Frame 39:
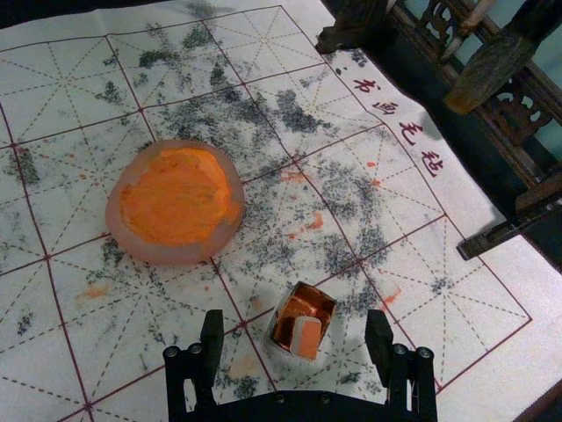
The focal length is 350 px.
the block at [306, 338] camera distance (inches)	6.6
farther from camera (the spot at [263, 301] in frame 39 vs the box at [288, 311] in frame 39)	spot at [263, 301] in frame 39
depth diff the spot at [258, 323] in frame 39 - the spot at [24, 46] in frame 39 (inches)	-2.9
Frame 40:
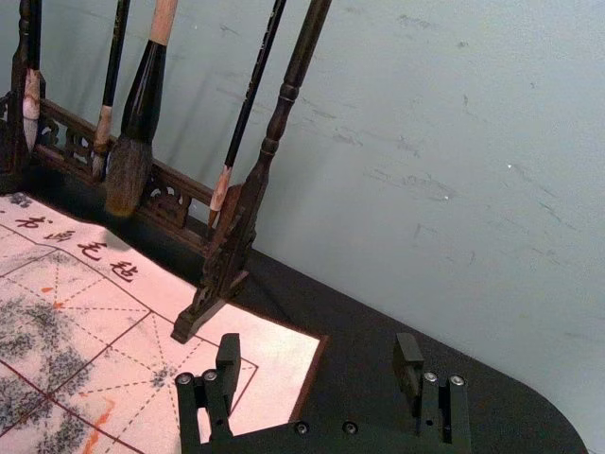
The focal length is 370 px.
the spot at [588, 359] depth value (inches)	15.3
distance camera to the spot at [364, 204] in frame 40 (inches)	15.8
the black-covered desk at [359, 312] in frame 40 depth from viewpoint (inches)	16.3
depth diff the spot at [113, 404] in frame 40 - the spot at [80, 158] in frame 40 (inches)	-4.8
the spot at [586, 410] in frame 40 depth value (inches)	16.0
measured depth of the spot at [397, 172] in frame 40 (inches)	15.1
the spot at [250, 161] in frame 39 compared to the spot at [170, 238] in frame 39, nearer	spot at [170, 238] in frame 39
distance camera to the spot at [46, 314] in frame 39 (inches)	8.4
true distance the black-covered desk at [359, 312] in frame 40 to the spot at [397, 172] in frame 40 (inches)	6.2
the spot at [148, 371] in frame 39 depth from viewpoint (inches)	8.2
